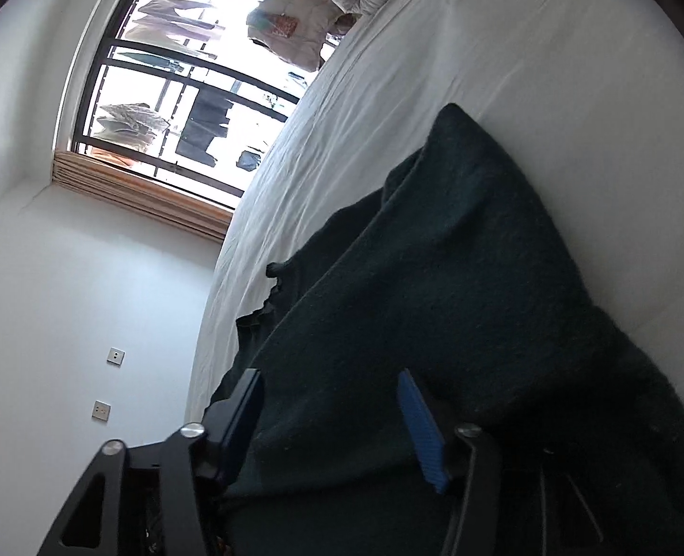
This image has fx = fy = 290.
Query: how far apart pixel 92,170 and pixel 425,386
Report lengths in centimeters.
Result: ~270.0cm.
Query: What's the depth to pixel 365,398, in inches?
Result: ~5.1in.
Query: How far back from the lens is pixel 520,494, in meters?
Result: ~0.059m.
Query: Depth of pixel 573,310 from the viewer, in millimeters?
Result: ~68mm.
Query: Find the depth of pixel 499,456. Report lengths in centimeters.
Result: ~5.8cm.
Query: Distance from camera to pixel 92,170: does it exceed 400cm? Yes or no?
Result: No.
